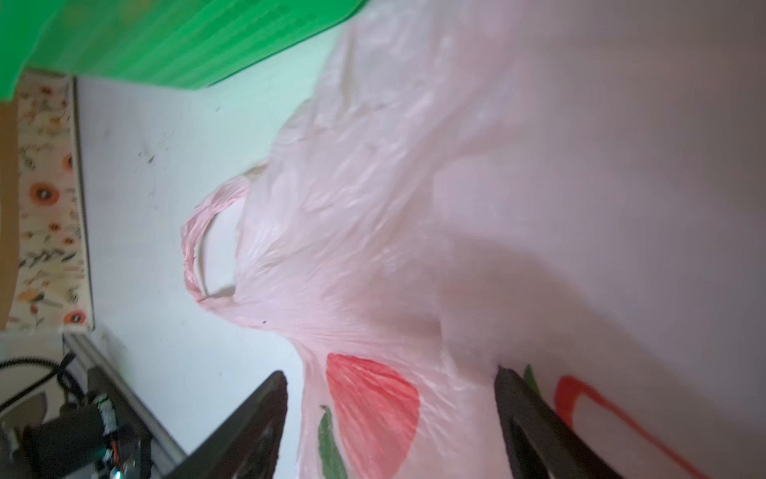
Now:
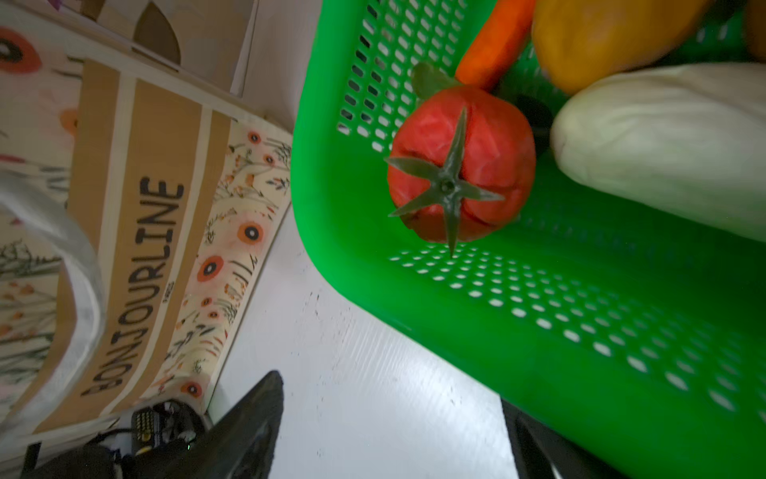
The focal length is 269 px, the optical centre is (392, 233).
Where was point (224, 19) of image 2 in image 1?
out of view
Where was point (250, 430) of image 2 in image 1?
on the gripper
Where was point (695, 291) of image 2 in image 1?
out of view
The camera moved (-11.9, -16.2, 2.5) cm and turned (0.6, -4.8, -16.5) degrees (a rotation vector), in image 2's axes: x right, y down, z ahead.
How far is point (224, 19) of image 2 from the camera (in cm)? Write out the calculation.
Match in image 1: out of view, so can't triangulate
Depth ≈ 44.2 cm
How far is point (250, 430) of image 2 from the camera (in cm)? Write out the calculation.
Match in image 1: it moves with the camera, so can't triangulate
Depth ≈ 7.2 cm
